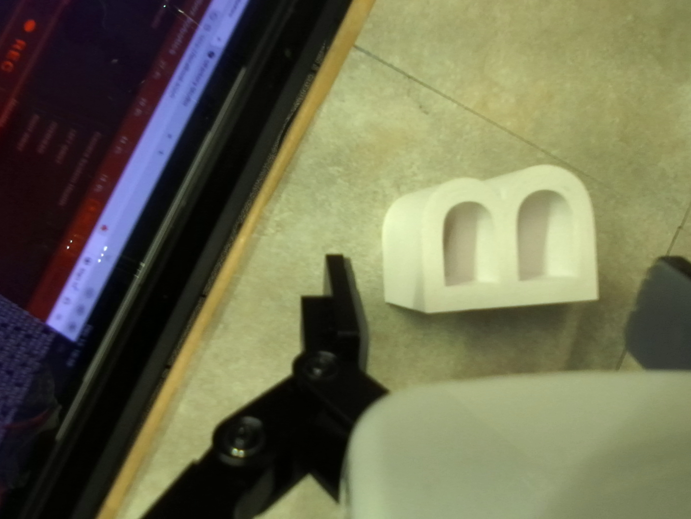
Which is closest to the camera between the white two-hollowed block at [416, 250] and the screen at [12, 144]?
the white two-hollowed block
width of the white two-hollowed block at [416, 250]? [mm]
43 millimeters
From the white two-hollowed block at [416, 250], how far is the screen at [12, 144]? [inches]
6.6 inches
